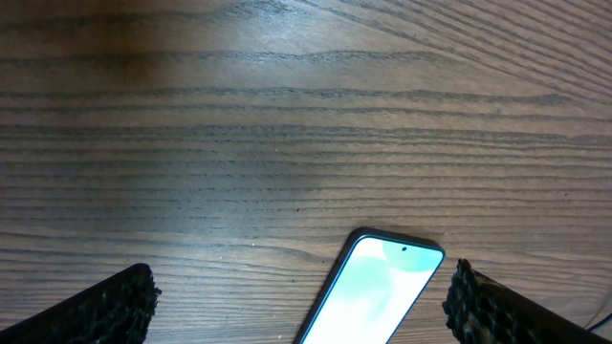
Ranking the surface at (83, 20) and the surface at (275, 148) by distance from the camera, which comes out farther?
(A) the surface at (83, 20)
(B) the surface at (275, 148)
B
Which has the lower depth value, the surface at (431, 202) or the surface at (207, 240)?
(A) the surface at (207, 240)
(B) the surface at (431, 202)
A
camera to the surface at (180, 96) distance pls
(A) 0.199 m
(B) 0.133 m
B
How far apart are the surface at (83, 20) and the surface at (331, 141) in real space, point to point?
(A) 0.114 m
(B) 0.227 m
A
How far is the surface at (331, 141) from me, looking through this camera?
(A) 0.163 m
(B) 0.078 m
A
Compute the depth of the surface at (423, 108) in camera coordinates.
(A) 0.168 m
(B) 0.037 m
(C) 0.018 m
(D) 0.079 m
A
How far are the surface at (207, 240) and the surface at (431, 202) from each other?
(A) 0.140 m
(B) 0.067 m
A
